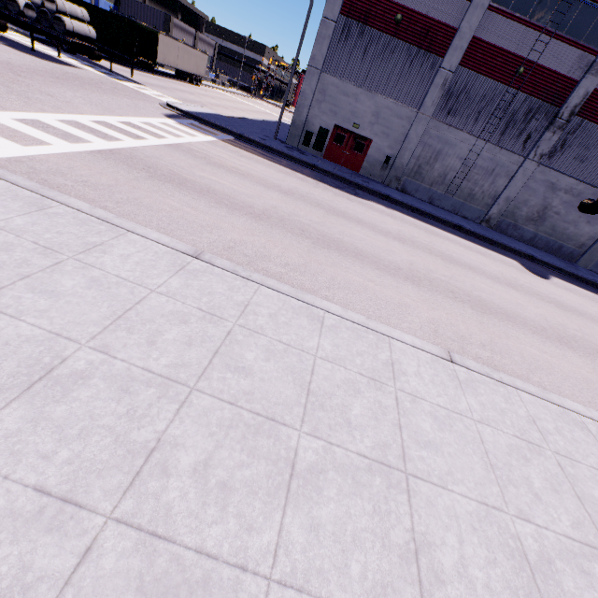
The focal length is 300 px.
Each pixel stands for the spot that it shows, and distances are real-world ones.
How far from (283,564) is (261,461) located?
79cm

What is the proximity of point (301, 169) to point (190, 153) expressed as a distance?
23.8 feet

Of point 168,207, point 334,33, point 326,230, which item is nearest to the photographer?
point 168,207

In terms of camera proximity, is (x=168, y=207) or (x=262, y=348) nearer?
(x=262, y=348)

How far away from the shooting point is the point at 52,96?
11.8 meters

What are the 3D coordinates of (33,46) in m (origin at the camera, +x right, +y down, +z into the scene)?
(-16.34, -15.53, 18.38)

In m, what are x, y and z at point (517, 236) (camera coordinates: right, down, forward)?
(16.74, -4.77, 22.94)

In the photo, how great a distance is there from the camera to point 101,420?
2666 millimetres

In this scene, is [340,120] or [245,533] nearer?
[245,533]

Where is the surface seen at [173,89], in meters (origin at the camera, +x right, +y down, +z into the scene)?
(-11.97, -19.98, 28.48)

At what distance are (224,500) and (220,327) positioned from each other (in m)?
2.13

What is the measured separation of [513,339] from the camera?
312 inches

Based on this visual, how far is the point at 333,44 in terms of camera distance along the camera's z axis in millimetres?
19312

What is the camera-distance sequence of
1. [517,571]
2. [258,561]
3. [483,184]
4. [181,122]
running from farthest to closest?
[483,184], [181,122], [517,571], [258,561]

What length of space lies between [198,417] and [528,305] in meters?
12.3

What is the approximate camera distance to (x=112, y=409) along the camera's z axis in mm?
2770

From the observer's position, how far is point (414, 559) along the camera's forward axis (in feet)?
8.59

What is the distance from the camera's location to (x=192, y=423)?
2.92 metres

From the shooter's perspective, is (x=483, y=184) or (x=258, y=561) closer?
(x=258, y=561)

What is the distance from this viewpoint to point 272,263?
267 inches

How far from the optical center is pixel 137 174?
831 centimetres

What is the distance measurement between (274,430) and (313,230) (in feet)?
24.1

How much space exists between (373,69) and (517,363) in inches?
819
